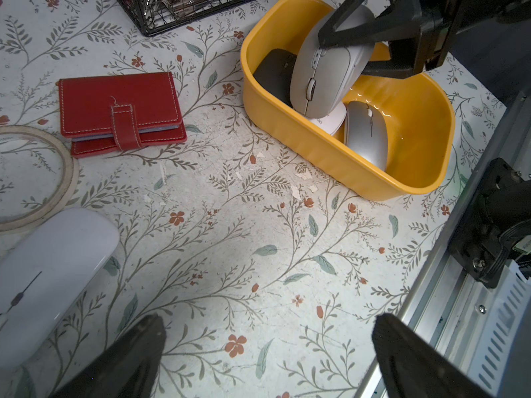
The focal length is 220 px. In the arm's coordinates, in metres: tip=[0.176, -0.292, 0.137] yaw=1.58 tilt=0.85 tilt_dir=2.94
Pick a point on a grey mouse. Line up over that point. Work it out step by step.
Grey mouse: pixel (366, 133)
Where the gripper would land: (235, 304)
Error right in the image ≈ 0.148 m
Error up in the image ≈ 0.179 m
Image right, in the arm's axes = (cos(yaw), sin(yaw)) = (cos(1.58), sin(1.58)) = (-0.009, 1.000)
Image up, in the arm's axes = (-sin(yaw), cos(yaw)) = (-1.000, -0.009)
Move = error right * image right + error up * image up = 0.148 * (-0.009, 1.000) + 0.179 * (-1.000, -0.009) = (-0.180, 0.146) m
New position = tip + move = (0.176, -0.292) + (-0.180, 0.146) = (-0.004, -0.146) m
Length of the move = sqrt((-0.180)^2 + 0.146^2) = 0.232 m
Lined up before moving (within 0.02 m)? 0.232 >= 0.02, so no
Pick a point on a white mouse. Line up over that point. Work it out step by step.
White mouse: pixel (12, 312)
Where the gripper would land: (235, 304)
Error right in the image ≈ -0.155 m
Error up in the image ≈ -0.001 m
Image right, in the arm's axes = (cos(yaw), sin(yaw)) = (cos(1.58), sin(1.58)) = (-0.009, 1.000)
Image up, in the arm's axes = (-sin(yaw), cos(yaw)) = (-1.000, -0.009)
Move = error right * image right + error up * image up = -0.155 * (-0.009, 1.000) + (-0.001) * (-1.000, -0.009) = (0.002, -0.155) m
New position = tip + move = (0.176, -0.292) + (0.002, -0.155) = (0.178, -0.447) m
Length of the move = sqrt(0.002^2 + (-0.155)^2) = 0.155 m
Lined up before moving (within 0.02 m)? 0.155 >= 0.02, so no
